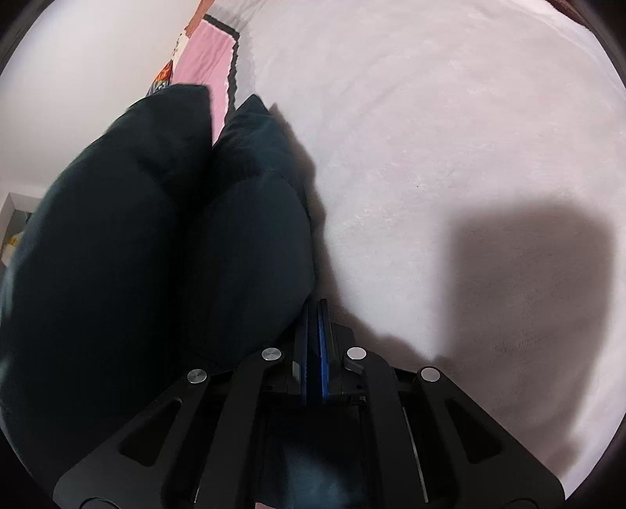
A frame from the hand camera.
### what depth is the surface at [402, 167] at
0.113 meters from the camera.

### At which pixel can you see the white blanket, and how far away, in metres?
[430, 118], 0.100 meters

